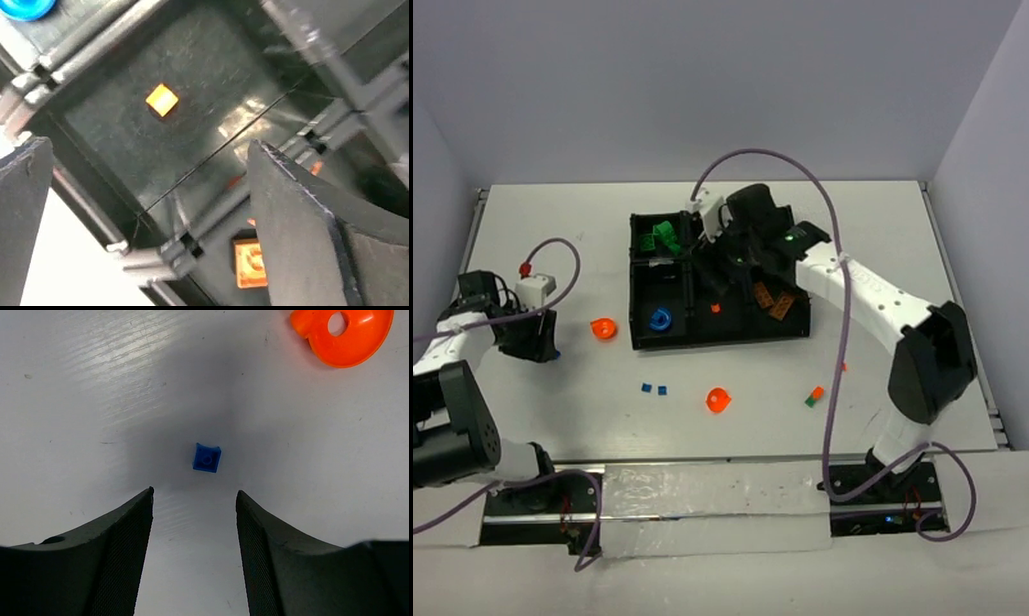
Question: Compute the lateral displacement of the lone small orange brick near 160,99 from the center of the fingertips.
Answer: right: 0.3 cm

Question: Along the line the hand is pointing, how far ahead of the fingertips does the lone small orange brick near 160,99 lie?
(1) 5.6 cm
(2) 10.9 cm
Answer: (2) 10.9 cm

